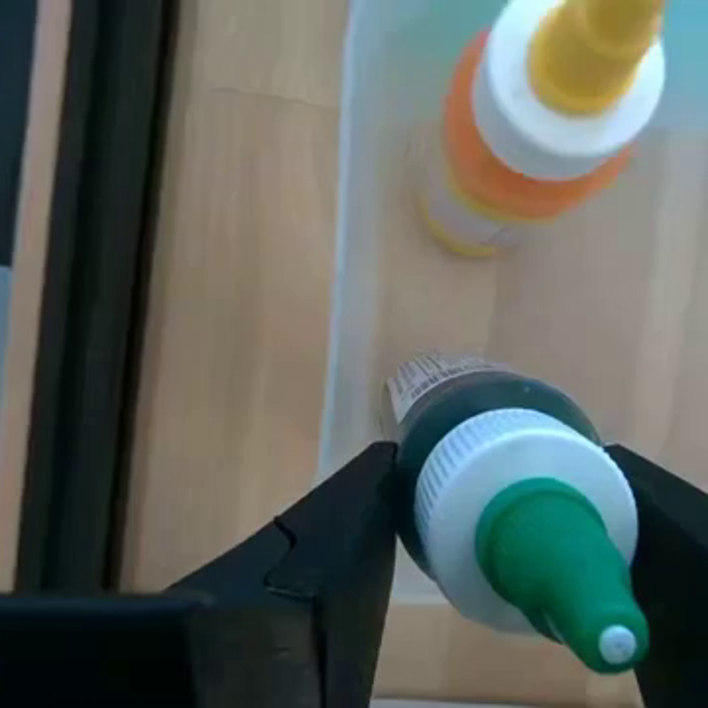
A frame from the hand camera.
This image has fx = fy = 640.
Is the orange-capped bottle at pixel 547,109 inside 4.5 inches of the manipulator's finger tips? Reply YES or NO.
YES.
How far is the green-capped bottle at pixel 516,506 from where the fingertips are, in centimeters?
3.5 centimeters.
